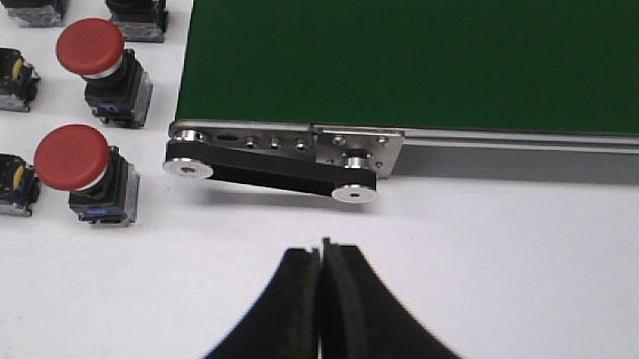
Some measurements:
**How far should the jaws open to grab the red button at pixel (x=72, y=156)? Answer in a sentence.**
A grasp on the red button at pixel (x=72, y=156) requires a jaw opening of about 3.8 cm.

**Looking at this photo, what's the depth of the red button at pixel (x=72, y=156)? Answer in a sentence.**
Measured from the camera, the red button at pixel (x=72, y=156) is 29.8 cm away.

